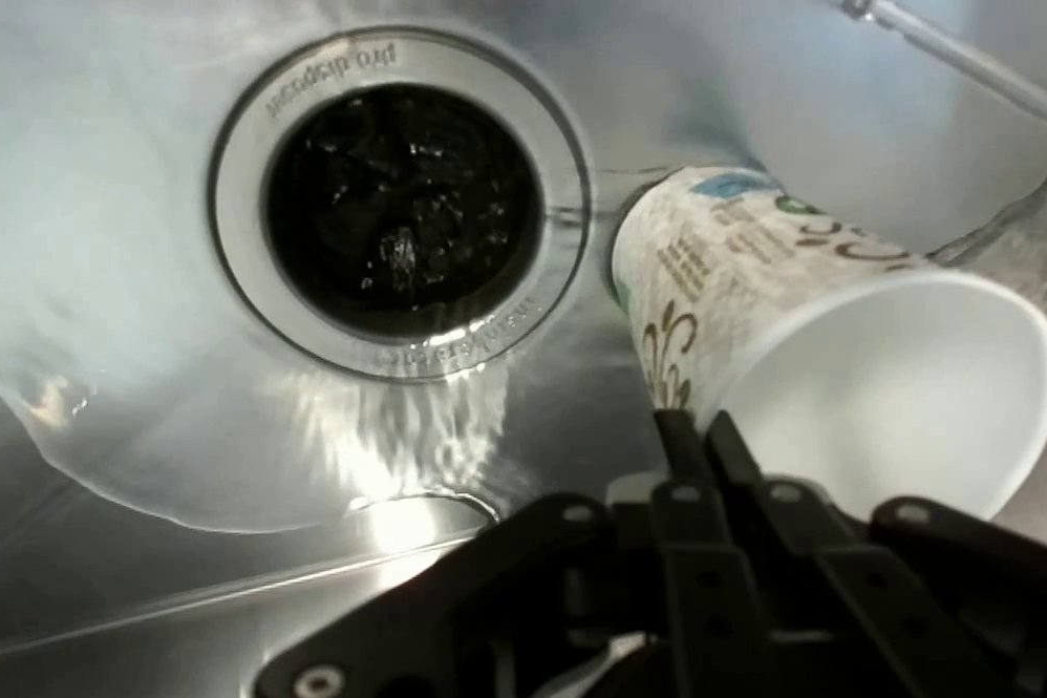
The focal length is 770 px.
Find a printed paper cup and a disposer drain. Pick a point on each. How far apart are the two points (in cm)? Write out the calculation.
Printed paper cup: at (773, 274), depth ≈ 16.1 cm
Disposer drain: at (403, 211), depth ≈ 25.7 cm
Difference across the image ≈ 10.2 cm
Depth difference = 25.7 - 16.1 = 9.6 cm
Distance = √(difference across the image² + depth difference²) = √(10.2² + 9.6²) = 14.0 cm
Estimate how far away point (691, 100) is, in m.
0.241
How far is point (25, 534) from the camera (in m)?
0.287
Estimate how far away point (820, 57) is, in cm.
23.9
